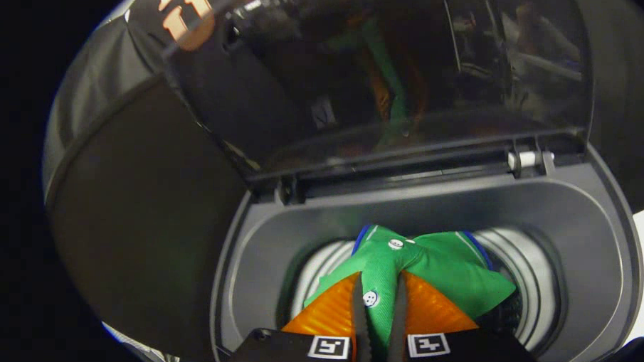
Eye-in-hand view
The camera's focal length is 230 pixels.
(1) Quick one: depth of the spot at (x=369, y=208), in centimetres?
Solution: roughly 21.1 cm
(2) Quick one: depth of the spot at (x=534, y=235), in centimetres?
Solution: roughly 15.0 cm
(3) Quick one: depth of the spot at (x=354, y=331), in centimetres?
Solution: roughly 7.8 cm
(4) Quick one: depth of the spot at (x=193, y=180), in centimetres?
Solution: roughly 27.0 cm
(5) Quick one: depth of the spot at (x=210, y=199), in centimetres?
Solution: roughly 28.8 cm
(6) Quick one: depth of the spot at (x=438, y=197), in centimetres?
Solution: roughly 17.9 cm
